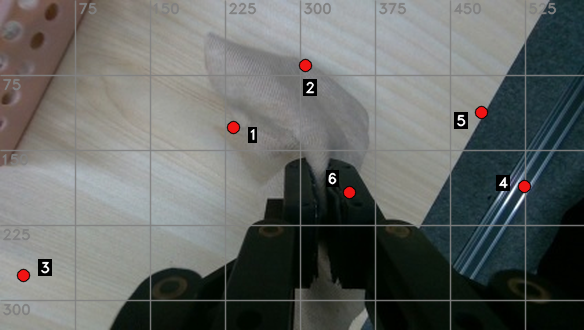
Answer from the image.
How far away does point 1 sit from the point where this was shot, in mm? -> 177
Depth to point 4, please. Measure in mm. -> 967
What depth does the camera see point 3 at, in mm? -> 175
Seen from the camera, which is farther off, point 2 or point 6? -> point 2
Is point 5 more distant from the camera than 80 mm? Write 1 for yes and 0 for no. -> 1
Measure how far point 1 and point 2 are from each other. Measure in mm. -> 54
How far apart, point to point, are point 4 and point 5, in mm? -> 1007
